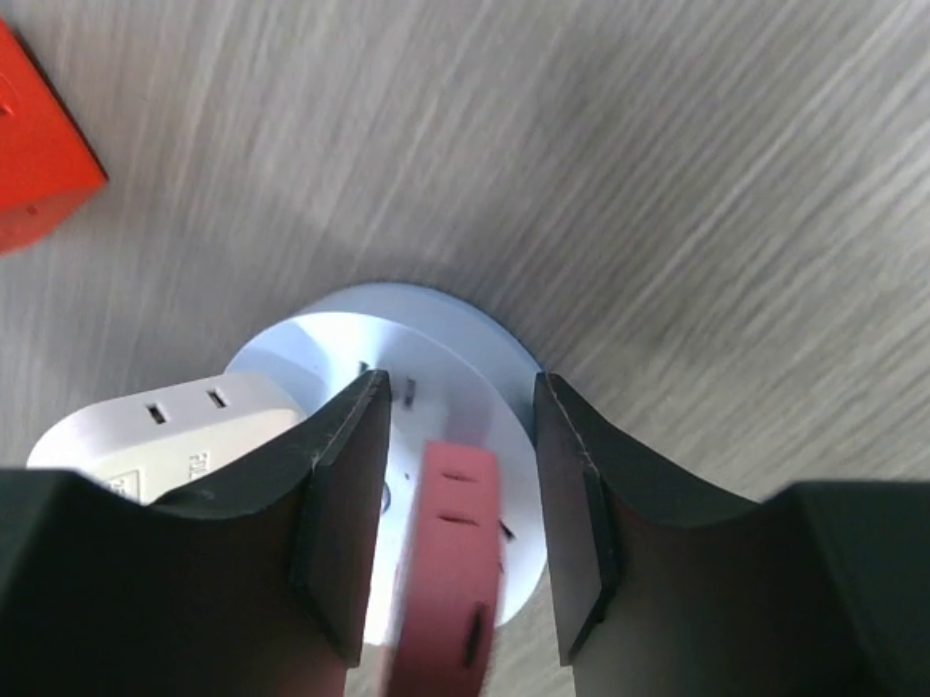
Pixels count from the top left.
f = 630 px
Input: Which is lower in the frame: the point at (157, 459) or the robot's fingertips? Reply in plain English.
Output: In the frame, the point at (157, 459) appears lower than the robot's fingertips.
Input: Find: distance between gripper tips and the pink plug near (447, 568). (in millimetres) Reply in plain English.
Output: 45 mm away.
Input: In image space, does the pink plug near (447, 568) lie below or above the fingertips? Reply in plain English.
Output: In the 2D image, the pink plug near (447, 568) is below the fingertips.
